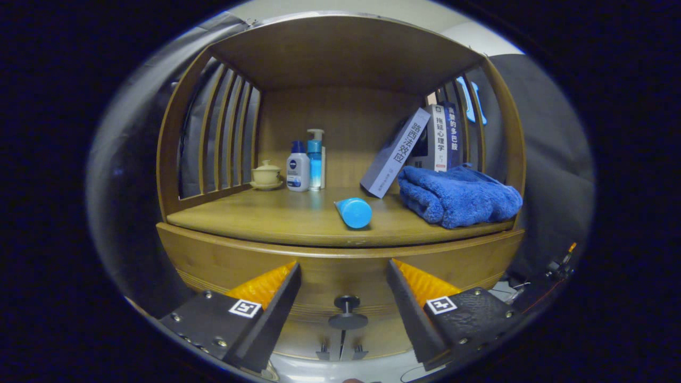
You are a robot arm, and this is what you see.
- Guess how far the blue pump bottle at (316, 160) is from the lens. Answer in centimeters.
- ~43.1cm
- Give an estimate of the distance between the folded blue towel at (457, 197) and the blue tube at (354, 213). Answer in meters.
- ~0.122m
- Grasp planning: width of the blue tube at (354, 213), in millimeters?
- ~32mm
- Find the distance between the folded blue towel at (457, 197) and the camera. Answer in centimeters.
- ~17.1cm
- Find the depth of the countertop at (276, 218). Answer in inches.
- ~8.2in
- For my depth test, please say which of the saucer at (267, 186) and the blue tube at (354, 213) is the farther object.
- The saucer
